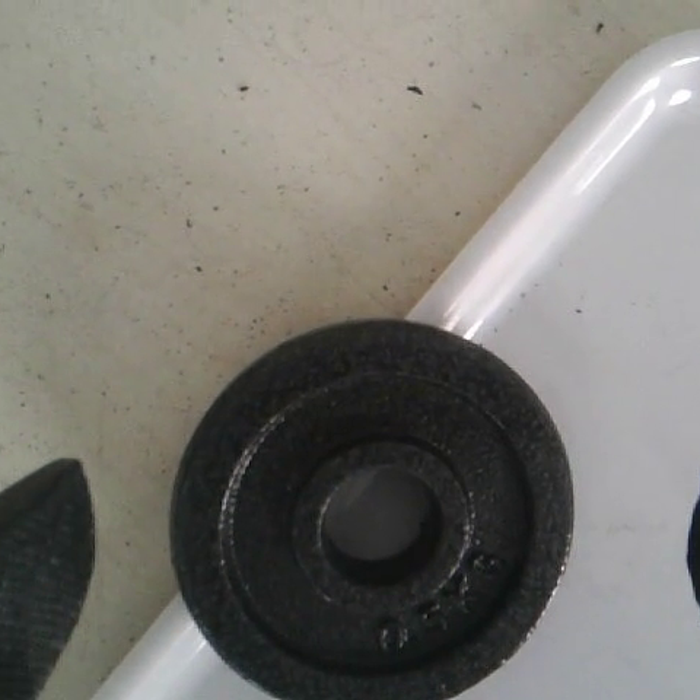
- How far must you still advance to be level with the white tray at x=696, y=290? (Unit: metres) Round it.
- 0.08 m
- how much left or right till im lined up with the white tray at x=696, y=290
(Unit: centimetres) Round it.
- 8 cm to the right
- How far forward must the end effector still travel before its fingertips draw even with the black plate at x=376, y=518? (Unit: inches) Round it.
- 2 in
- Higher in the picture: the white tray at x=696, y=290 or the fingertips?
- the white tray at x=696, y=290
